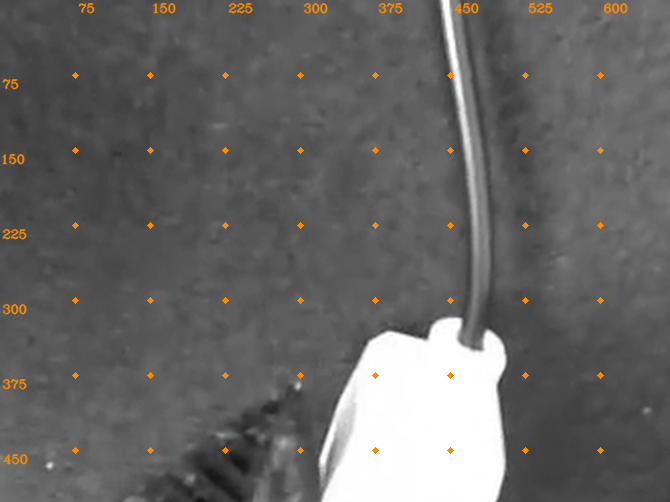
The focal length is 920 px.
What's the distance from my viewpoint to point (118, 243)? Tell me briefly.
Somewhere near 12.3 cm.
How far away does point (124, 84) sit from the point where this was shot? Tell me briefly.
Looks like 11.6 cm.
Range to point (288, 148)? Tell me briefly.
It's roughly 11.7 cm from the lens.
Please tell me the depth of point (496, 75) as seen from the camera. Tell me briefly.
Somewhere near 11.1 cm.
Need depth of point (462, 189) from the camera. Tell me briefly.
Roughly 11.7 cm.
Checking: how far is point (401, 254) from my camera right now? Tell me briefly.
The depth is 12.1 cm.
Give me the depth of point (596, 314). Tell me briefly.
Around 12.2 cm.
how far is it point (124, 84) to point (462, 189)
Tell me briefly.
The distance is about 4.4 cm.
